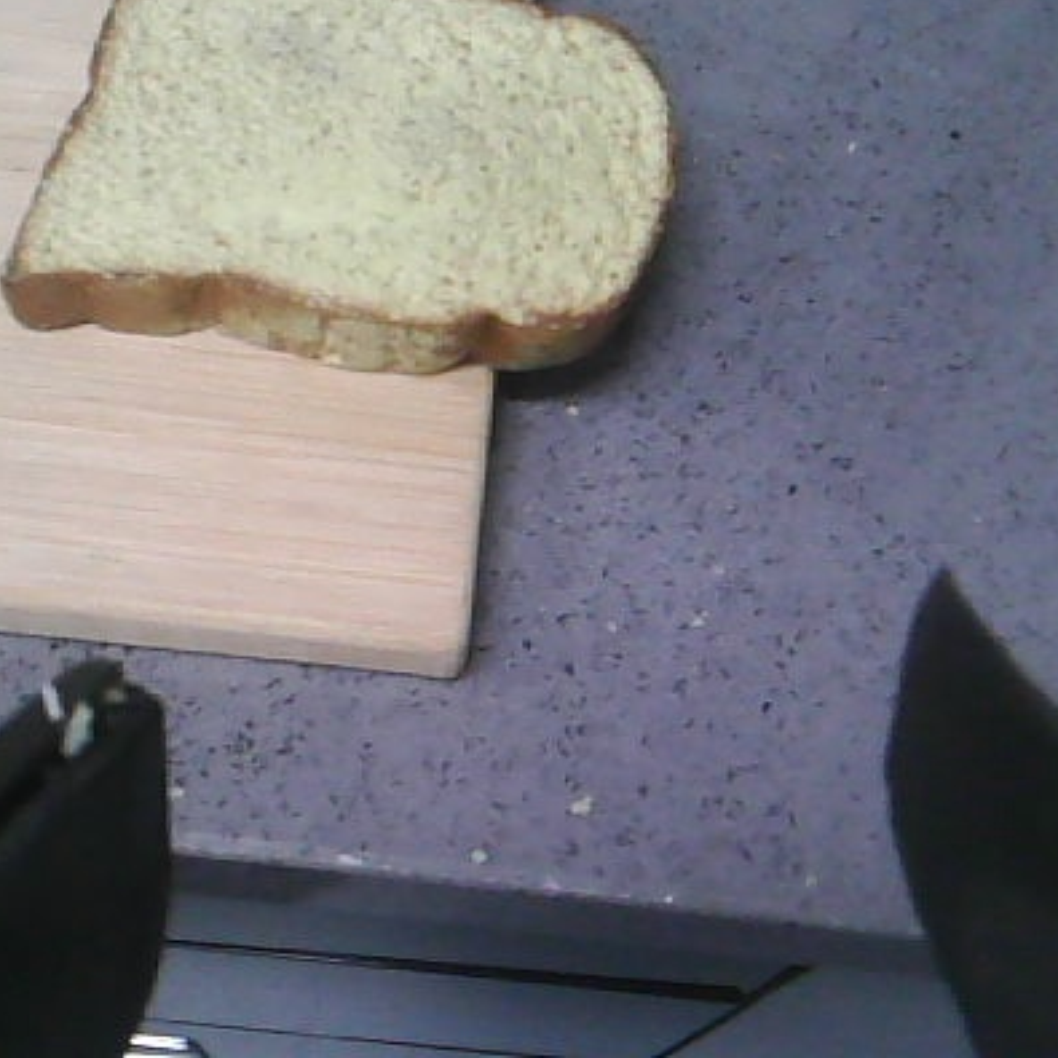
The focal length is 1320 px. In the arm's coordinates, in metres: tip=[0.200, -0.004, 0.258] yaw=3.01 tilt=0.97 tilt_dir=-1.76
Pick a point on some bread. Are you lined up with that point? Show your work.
Bread: at (336, 162)
Where the gripper would land if lowered vertically: (472, 1034)
Gap right in the picture ≈ -0.032 m
Gap up in the picture ≈ 0.176 m
Picture right, in the arm's axes = (cos(yaw), sin(yaw)) = (cos(3.01), sin(3.01)) = (-0.991, 0.131)
Picture up, in the arm's axes = (-sin(yaw), cos(yaw)) = (-0.131, -0.991)
Move = gap right × picture right + gap up × picture up = -0.032 × (-0.991, 0.131) + 0.176 × (-0.131, -0.991) = (0.009, -0.179) m
Goal = tip + move = (0.200, -0.004) + (0.009, -0.179) = (0.209, -0.183) m
Length of the move = √(0.009² + (-0.179)²) = 0.179 m
Lined up (within 0.02 m)? 0.179 ≥ 0.02, so no
